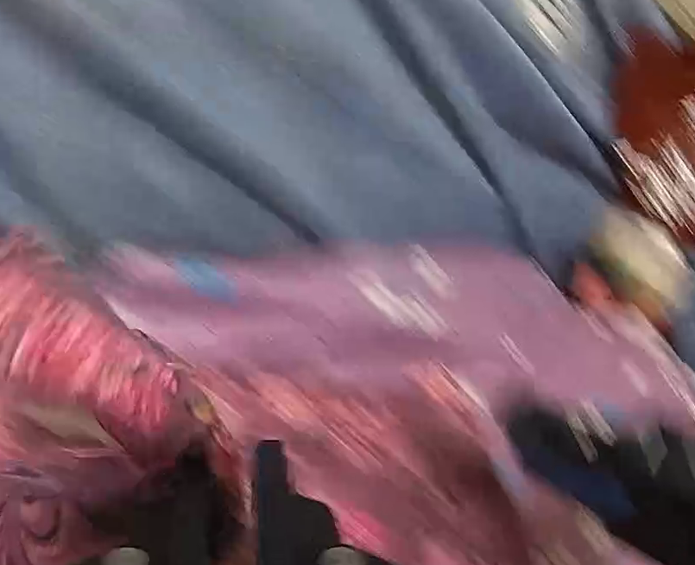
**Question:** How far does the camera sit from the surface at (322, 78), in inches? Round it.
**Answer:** 13 in

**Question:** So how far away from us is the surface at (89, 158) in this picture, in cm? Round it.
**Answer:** 26 cm

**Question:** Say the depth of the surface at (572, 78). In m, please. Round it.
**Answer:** 0.51 m

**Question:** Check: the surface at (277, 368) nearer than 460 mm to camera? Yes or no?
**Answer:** yes

